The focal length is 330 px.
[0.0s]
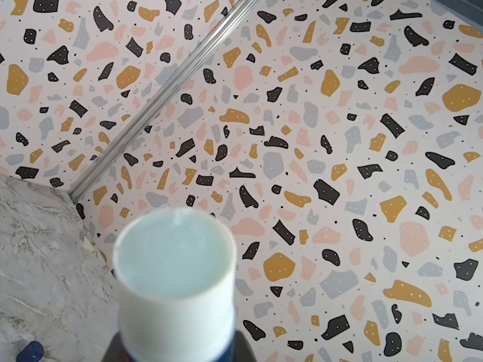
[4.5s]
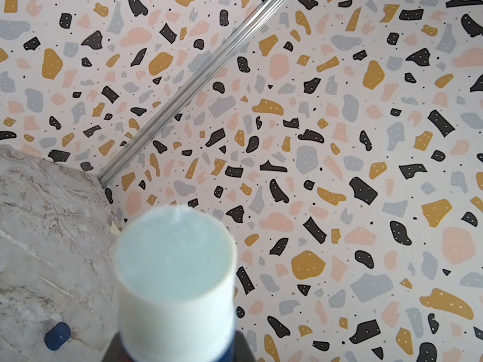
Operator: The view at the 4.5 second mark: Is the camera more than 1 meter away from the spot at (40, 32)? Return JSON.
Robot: {"value": false}
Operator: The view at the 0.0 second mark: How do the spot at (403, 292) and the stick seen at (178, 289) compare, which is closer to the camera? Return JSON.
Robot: {"value": "stick seen at (178, 289)"}
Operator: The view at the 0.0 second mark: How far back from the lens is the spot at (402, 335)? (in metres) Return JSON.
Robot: {"value_m": 0.693}
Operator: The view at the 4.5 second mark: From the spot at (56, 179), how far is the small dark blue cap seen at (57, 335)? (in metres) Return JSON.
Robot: {"value_m": 0.358}
